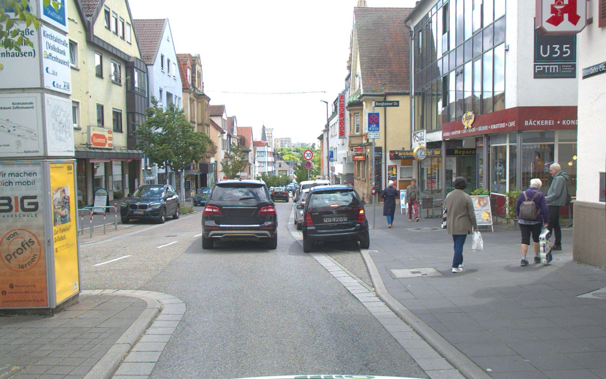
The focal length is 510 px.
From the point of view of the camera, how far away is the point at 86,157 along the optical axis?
24.0 metres

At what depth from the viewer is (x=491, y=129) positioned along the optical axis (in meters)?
18.2

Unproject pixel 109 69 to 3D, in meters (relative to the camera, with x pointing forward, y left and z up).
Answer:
(29.76, 11.58, 6.52)

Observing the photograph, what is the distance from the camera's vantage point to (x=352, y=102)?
39.1 m

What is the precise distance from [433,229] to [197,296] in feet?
36.6

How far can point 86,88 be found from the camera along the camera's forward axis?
87.3 feet

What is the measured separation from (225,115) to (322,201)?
6697 centimetres

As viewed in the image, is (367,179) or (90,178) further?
(367,179)

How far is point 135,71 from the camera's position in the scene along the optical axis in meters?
32.7

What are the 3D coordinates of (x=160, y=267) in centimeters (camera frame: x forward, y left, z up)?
(994, 287, -150)

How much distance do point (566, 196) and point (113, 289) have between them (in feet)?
29.6

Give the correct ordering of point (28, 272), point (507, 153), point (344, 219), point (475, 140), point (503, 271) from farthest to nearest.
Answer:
point (475, 140) > point (507, 153) > point (344, 219) > point (503, 271) > point (28, 272)

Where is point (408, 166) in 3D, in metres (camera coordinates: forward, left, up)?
(35.82, -7.05, 1.35)

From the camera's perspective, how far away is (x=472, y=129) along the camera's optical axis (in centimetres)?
2001

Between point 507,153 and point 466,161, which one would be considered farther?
point 466,161

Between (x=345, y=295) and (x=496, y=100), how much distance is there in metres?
14.8

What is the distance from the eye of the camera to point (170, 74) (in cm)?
4344

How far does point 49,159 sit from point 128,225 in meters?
16.6

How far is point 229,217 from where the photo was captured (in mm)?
12064

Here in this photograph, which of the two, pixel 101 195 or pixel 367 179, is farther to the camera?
pixel 367 179

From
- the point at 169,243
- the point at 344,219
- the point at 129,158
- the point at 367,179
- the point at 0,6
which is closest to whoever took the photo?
the point at 0,6

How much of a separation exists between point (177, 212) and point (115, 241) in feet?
31.5

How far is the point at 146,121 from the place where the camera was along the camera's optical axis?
35.0m
